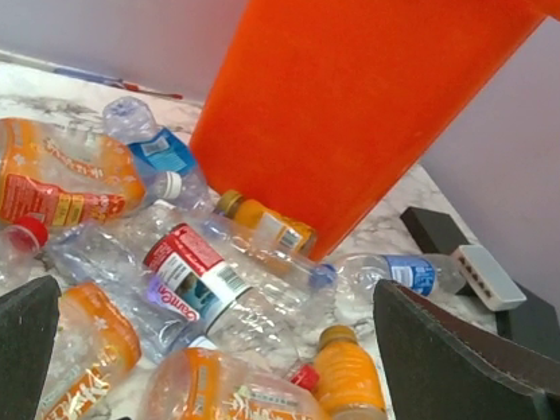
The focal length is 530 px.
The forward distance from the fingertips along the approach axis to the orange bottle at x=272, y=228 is 29.4 centimetres.
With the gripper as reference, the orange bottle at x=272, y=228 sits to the right.
